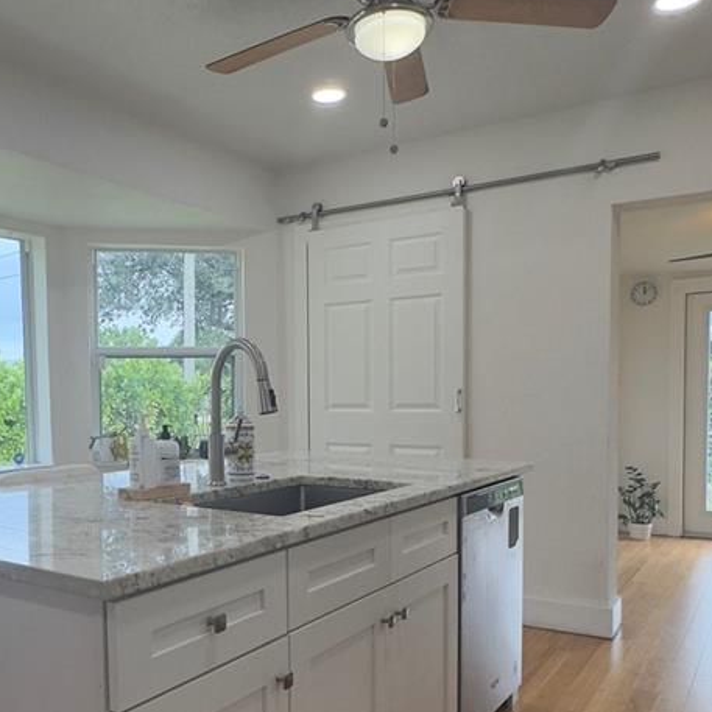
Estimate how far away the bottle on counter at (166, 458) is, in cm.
199.1
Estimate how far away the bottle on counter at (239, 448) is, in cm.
261.9
